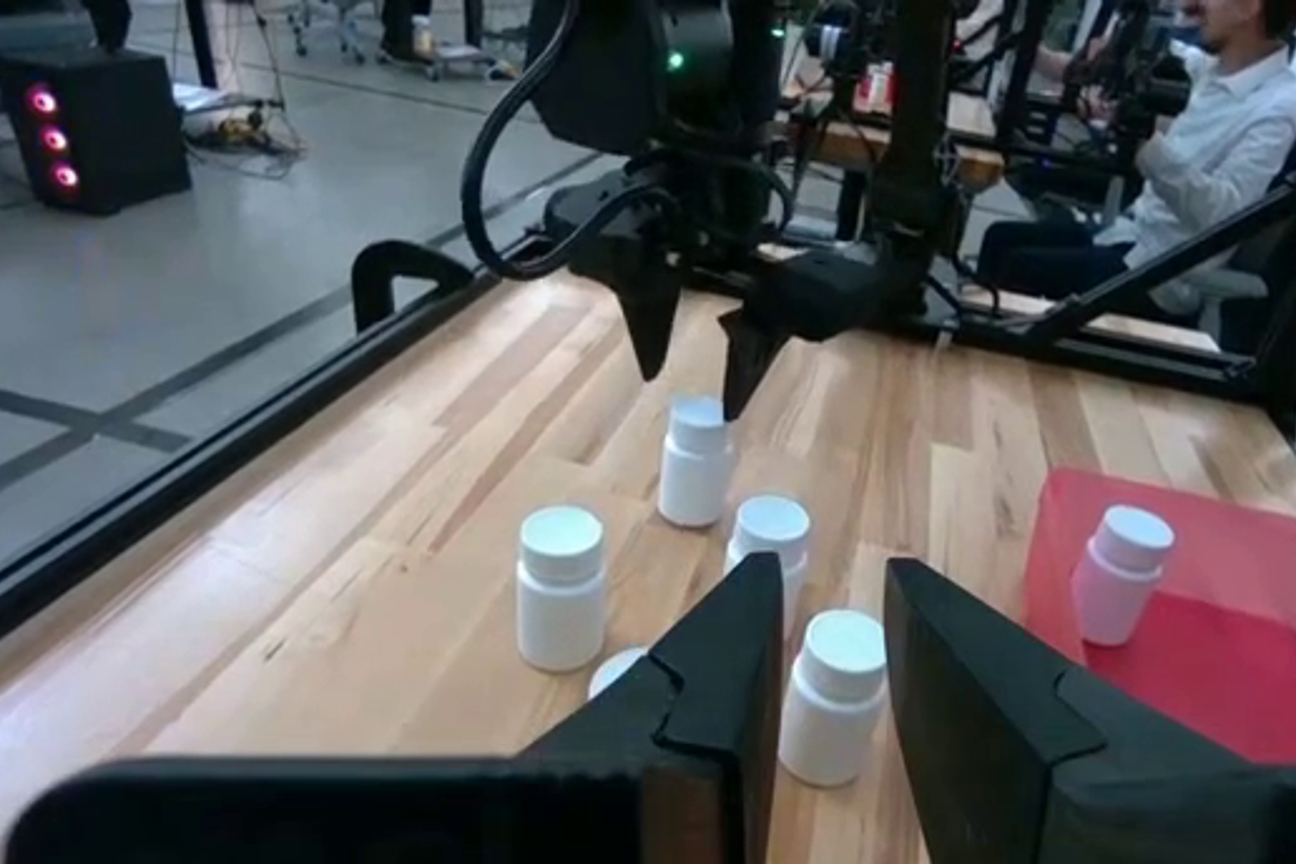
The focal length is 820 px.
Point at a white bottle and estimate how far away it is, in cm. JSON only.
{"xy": [840, 669], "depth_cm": 31.5}
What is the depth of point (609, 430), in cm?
56.8
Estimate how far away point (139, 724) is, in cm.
32.7
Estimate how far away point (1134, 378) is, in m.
0.779
